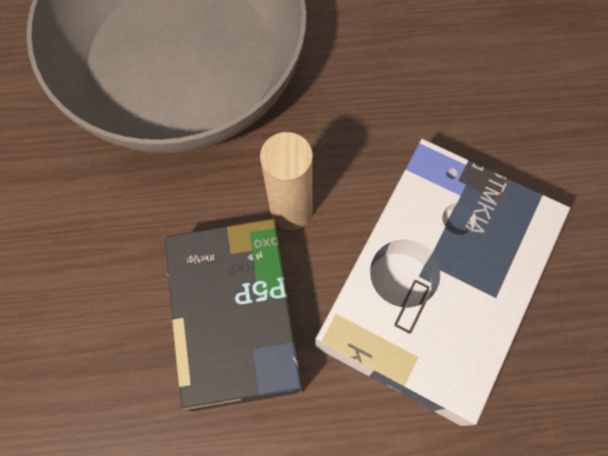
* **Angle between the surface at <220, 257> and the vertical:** 90 degrees
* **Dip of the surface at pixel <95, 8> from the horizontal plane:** 55 degrees
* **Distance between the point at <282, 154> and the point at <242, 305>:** 3 in
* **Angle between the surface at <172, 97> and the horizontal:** 0 degrees
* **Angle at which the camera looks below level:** 72 degrees
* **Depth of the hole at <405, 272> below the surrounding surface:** 1 in
